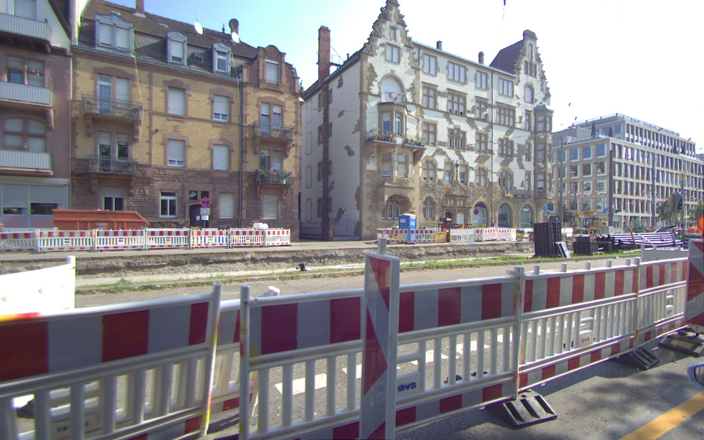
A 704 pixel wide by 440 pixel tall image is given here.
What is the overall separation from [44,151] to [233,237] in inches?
447

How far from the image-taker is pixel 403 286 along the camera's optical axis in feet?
24.9

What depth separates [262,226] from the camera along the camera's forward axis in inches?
901

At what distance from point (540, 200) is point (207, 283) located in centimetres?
4663

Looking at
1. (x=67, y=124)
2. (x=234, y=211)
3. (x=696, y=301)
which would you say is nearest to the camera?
(x=696, y=301)

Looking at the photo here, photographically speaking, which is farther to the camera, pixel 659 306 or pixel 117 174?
pixel 117 174

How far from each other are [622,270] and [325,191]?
3476 cm

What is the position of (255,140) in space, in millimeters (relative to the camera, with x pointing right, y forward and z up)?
(-7331, 26731, 5868)

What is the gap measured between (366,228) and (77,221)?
68.0 feet

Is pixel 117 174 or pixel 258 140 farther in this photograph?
pixel 258 140

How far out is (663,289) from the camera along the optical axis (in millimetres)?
4637

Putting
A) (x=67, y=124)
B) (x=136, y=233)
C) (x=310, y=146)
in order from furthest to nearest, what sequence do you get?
(x=310, y=146) > (x=67, y=124) > (x=136, y=233)

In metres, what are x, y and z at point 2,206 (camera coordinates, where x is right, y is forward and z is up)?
(-19.89, 20.37, 0.87)

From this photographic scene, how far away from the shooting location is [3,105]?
2029cm

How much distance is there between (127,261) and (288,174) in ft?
54.0

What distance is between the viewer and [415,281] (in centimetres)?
820

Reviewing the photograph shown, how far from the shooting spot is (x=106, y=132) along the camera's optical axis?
22827mm

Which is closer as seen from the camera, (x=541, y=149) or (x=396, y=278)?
(x=396, y=278)

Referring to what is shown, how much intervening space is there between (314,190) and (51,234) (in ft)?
81.6

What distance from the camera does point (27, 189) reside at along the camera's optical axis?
20823 mm

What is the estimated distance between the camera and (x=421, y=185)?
118 feet

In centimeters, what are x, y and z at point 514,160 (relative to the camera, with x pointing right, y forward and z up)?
(1930, 4369, 728)

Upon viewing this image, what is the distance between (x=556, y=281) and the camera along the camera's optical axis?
3.21 m
